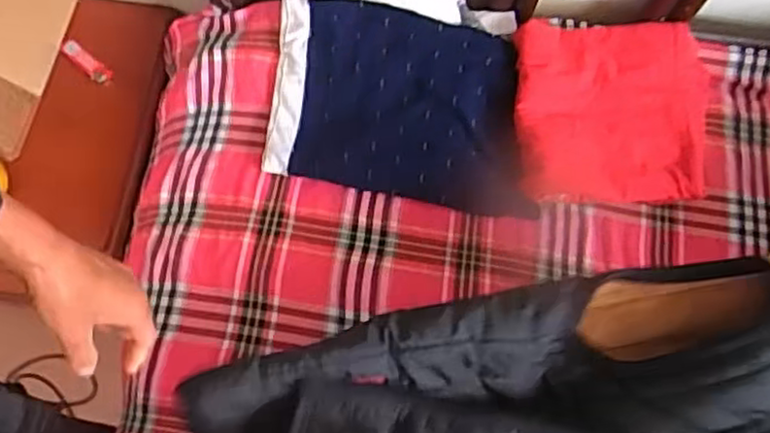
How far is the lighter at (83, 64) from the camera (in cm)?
91.1
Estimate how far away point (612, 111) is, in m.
0.76
